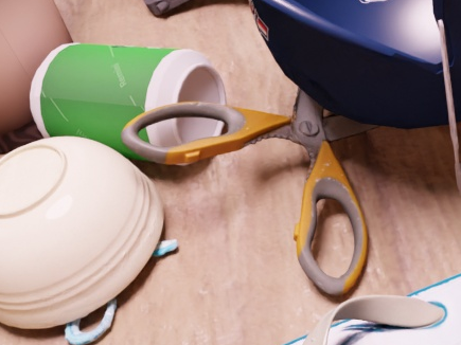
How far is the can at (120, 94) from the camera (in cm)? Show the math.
Opposite edges: (30, 90), (225, 102)
Real size ~ 15.2 cm
Apparent size = sqrt((225 - 30)**2 + (102 - 90)**2) = 195 px
Focal length ~ 970 px
Distance from the camera = focal length * real size / apparent size = 970 * 15.2 / 195 = 75.6 cm
